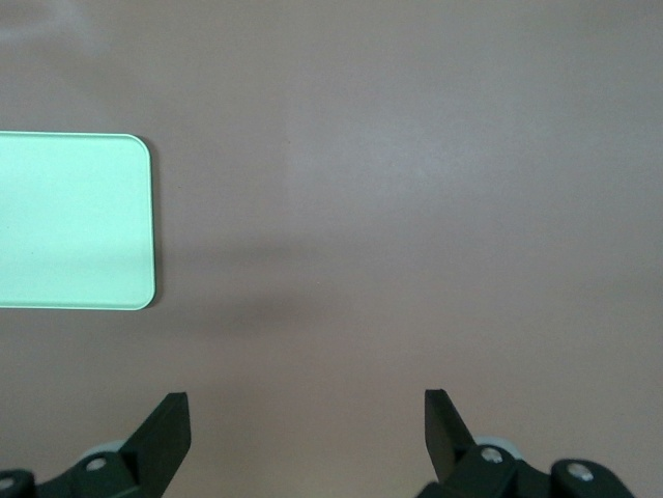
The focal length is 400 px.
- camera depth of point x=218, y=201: 60.6 centimeters
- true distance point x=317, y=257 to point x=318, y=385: 20.8 centimeters
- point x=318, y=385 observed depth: 64.5 centimeters
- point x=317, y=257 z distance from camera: 61.6 centimeters
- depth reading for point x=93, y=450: 66.2 centimeters
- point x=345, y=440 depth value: 65.8 centimeters
